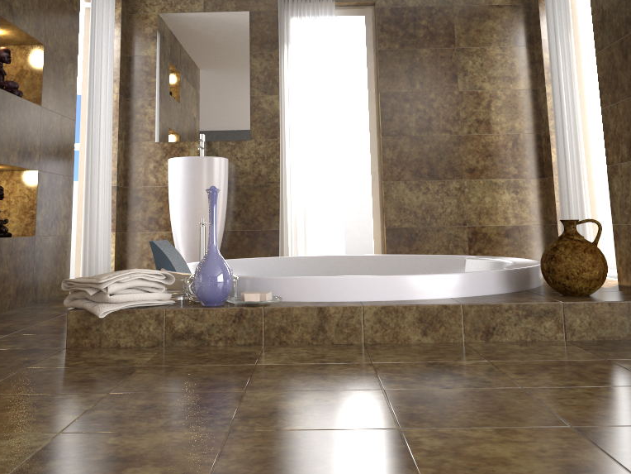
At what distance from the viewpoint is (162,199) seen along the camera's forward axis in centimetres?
570

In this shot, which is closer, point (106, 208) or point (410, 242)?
point (106, 208)

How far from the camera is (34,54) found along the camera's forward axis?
153 inches

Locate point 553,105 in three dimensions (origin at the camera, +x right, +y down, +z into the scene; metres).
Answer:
(1.74, -0.95, 5.19)

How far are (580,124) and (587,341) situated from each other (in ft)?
8.82

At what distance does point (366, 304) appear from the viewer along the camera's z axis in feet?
8.26

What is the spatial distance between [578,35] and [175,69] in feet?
10.5

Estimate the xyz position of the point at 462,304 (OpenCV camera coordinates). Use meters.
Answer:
(0.49, 0.22, 2.51)

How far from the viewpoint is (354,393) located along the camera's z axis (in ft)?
5.91

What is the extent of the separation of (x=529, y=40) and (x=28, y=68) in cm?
387

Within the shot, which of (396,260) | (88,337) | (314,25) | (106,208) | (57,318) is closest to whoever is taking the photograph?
(88,337)

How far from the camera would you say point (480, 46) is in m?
5.68

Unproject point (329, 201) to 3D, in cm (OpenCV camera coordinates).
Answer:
(11, -28, 566)

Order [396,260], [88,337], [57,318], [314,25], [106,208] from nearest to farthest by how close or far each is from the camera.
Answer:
[88,337], [57,318], [396,260], [106,208], [314,25]

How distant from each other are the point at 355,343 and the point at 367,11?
13.0 ft

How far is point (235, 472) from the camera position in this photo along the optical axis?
4.13 feet

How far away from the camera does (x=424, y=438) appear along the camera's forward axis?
1439mm

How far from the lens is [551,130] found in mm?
5491

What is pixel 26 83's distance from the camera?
3891mm

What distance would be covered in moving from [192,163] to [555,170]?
2740mm

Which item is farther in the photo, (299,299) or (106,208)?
(106,208)

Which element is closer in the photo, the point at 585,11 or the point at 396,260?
the point at 396,260

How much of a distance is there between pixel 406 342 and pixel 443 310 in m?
0.16
